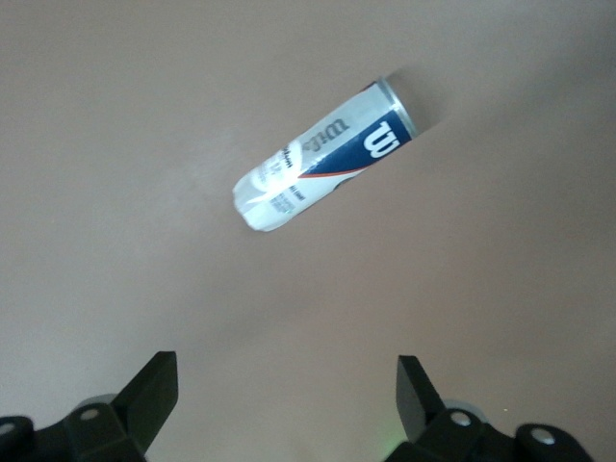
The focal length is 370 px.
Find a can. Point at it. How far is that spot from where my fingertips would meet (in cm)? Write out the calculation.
Where the fingertips would meet: pixel (287, 376), depth ≈ 16.4 cm
Can: pixel (371, 125), depth ≈ 37.6 cm
Forward = object depth - fingertip depth = 37.6 - 16.4 = 21.2 cm
Right of the fingertips ≈ 7.1 cm
Down from the fingertips ≈ -17.3 cm
Total distance = √(forward² + right² + down²) = √(21.2² + 7.1² + (-17.3)²) = 28.3 cm
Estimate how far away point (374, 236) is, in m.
0.49
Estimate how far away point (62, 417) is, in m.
0.70
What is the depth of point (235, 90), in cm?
45.4
